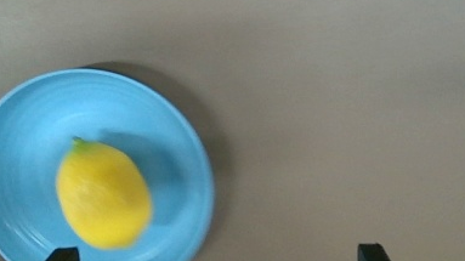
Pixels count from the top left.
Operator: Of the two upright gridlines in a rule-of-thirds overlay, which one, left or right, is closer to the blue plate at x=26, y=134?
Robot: left
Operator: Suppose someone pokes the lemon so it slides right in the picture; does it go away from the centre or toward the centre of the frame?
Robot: toward the centre
